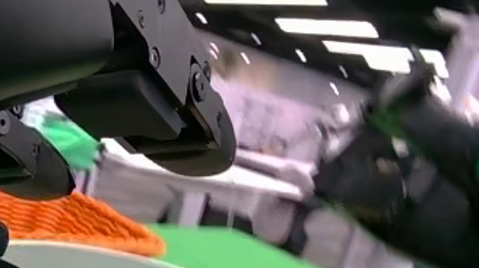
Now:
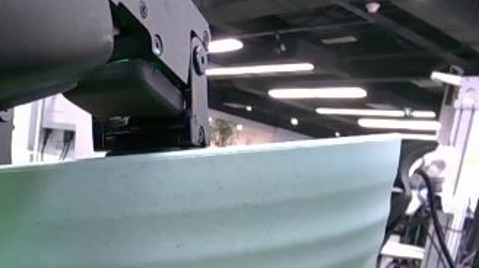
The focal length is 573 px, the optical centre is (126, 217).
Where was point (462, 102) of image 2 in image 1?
[466, 45]
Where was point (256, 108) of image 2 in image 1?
[263, 39]
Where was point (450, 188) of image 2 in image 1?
hidden
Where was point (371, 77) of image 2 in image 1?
[382, 12]
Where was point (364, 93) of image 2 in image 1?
[373, 30]
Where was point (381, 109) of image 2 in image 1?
[389, 46]
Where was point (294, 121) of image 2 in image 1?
[300, 55]
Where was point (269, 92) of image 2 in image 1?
[277, 22]
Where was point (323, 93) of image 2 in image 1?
[332, 28]
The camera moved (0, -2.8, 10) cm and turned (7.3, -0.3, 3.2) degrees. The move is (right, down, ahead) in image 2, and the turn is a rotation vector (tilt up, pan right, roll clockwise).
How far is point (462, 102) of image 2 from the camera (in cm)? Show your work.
Same point in image 1: (466, 45)
Lens distortion: too large to triangulate
Depth by eye: about 241.2 cm
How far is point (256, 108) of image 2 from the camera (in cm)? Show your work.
Same point in image 1: (263, 39)
Lens distortion: small
Corrected for the turn = (263, 39) rotated by (-7.3, 0.3, -3.2) degrees = (254, 109)
Disparity in x = 254 - 256 = -2 px, too small to triangulate
Depth by eye: about 606.9 cm
